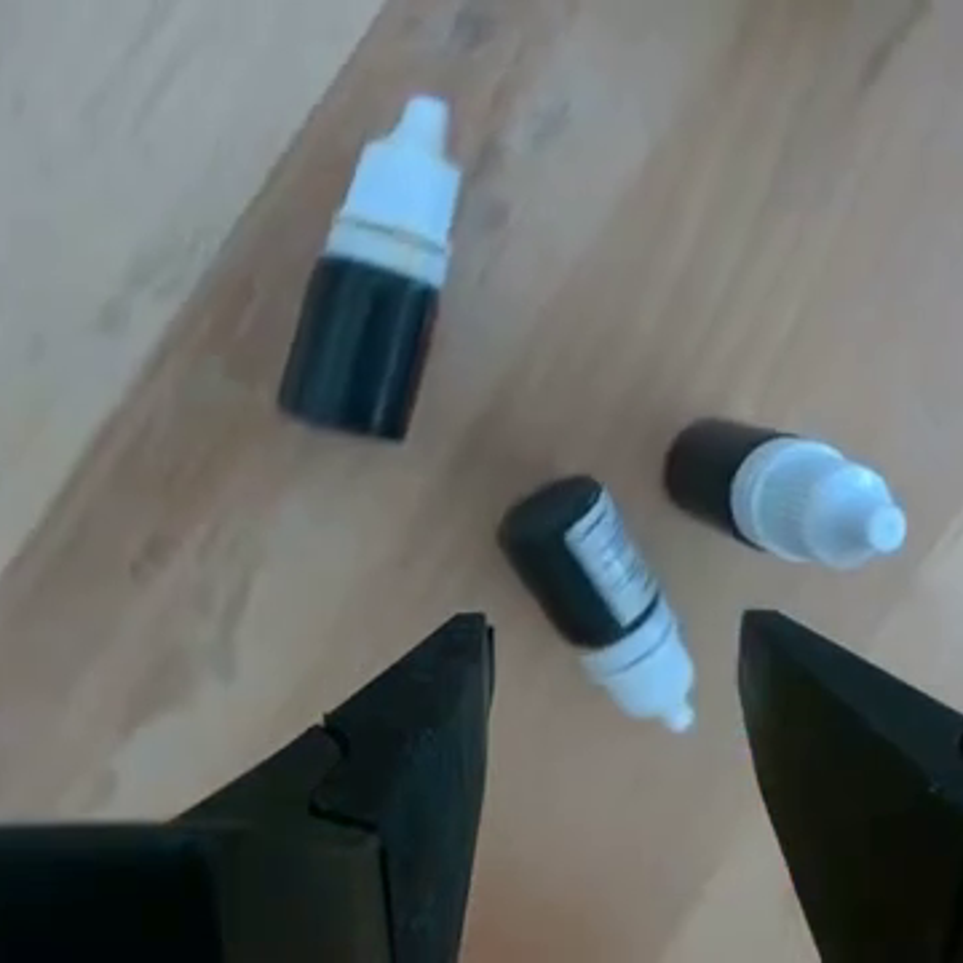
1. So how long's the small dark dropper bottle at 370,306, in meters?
0.048m
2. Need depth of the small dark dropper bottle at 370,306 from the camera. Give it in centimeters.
11.9cm
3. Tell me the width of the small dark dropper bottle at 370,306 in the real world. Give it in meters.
0.016m
